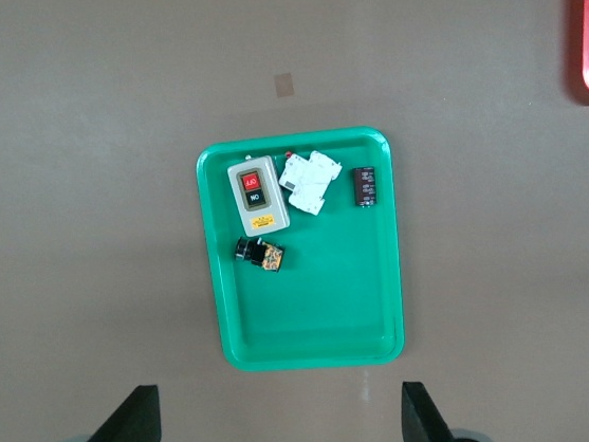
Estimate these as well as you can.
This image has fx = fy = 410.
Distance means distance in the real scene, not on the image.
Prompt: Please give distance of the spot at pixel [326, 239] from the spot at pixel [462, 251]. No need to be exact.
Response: roughly 19 cm

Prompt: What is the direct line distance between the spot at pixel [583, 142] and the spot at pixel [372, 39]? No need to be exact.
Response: roughly 31 cm

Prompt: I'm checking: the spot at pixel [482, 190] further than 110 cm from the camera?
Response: no

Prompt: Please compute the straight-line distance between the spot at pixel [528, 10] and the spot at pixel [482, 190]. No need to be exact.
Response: roughly 23 cm

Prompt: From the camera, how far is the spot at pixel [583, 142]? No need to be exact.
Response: roughly 53 cm

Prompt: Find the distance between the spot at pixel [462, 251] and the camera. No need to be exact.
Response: roughly 57 cm

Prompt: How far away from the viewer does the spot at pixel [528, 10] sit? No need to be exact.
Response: roughly 51 cm

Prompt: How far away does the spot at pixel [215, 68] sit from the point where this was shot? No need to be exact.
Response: roughly 57 cm

